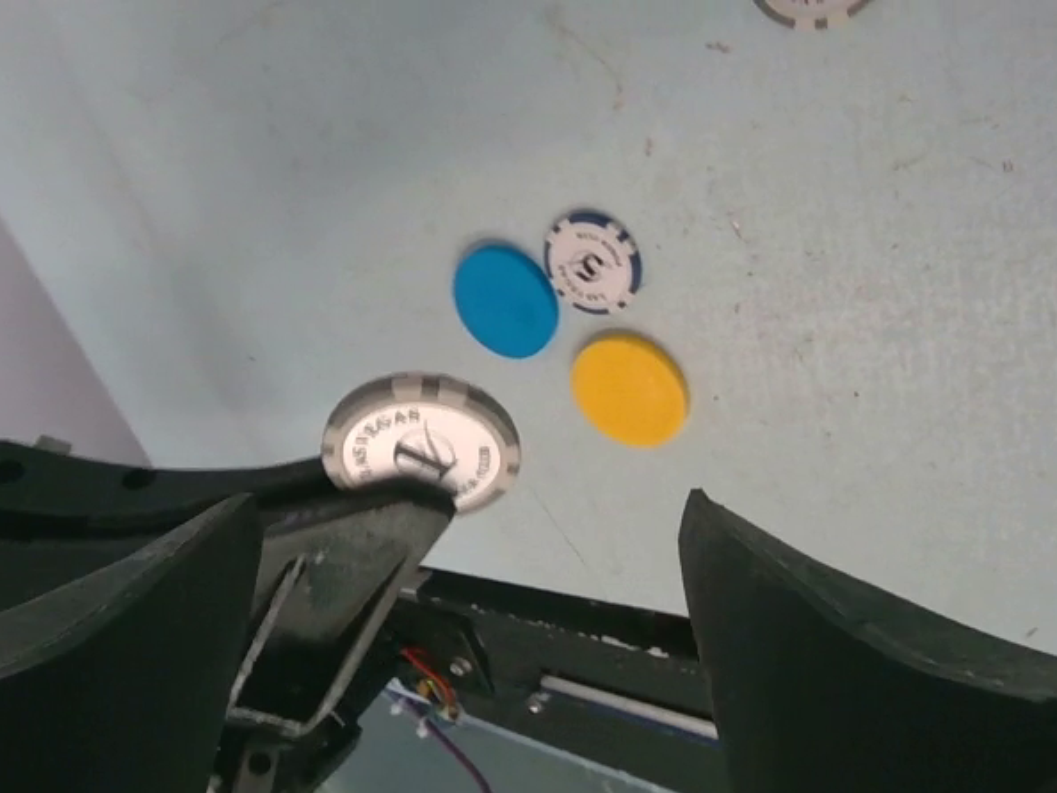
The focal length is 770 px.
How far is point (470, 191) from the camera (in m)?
0.306
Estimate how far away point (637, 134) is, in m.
0.253
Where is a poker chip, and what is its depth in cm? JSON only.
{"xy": [593, 262], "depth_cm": 28.7}
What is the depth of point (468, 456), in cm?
15.3
